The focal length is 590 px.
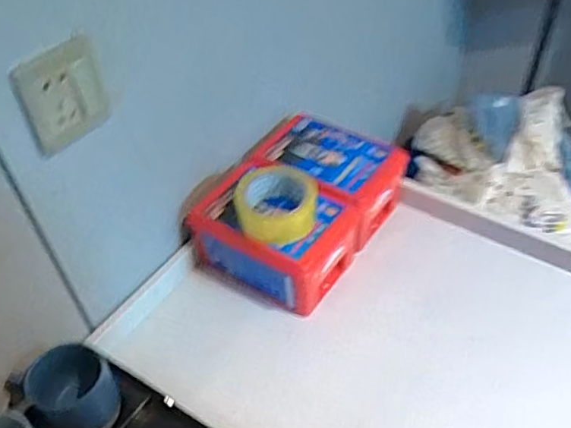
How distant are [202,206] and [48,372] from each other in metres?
0.295

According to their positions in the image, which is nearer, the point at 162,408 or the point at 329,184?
the point at 162,408

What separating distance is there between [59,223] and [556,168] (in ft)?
3.175

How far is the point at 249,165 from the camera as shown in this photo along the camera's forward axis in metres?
0.866

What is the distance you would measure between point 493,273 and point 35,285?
24.08 inches

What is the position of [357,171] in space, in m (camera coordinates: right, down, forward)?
(0.102, -0.058, 0.837)

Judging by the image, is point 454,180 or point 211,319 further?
point 454,180

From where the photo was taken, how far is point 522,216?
1.140 meters

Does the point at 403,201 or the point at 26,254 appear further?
the point at 403,201

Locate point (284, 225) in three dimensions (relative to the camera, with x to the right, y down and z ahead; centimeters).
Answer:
(-0.1, 1.5, 75.4)

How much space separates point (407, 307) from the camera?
2.637 ft

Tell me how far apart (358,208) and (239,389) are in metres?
0.294

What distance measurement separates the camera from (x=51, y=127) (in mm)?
586

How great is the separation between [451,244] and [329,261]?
0.210m

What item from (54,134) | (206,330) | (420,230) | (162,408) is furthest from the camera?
(420,230)

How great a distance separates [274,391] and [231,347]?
0.292 ft

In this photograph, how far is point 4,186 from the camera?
57.4 centimetres

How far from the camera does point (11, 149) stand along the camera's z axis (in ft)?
1.845

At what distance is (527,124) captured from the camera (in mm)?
1229

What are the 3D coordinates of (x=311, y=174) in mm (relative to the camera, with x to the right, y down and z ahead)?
(38, -55, 837)

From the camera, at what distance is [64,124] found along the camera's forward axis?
594 mm

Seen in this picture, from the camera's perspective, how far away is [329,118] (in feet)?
6.801

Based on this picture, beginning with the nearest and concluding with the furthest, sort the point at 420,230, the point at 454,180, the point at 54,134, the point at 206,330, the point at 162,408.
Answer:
the point at 54,134, the point at 162,408, the point at 206,330, the point at 420,230, the point at 454,180
